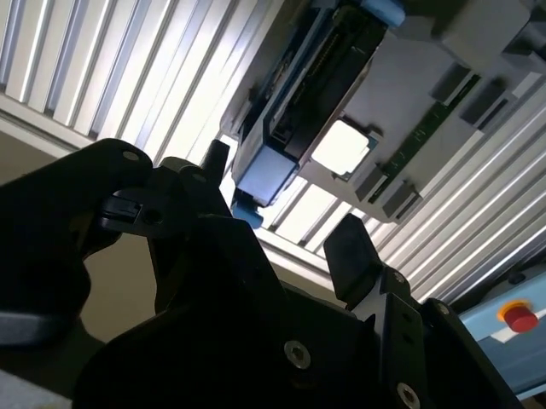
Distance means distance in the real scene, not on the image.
Q: distance from the spot at 461,279 to the spot at 200,221? A rough figure will do.
A: 0.42 metres
Q: Please tell me the depth of the spot at 434,192 as seen from the camera. A rough figure will do.
A: 0.35 metres
Q: How far into the scene is the spot at 474,113, counting from the camera? A rough figure will do.
A: 0.29 metres
Q: I want to know how far the spot at 484,308 is from the camera. A rough figure will do.
A: 0.39 metres
Q: Of the spot at 461,279 and the spot at 200,221, which lies nearer to the camera?
A: The spot at 200,221
Q: What's the depth to the spot at 316,161? A rough figure will do.
A: 0.31 metres
Q: From this vantage point, how far off is the spot at 254,29? A rough figure will do.
A: 0.27 metres
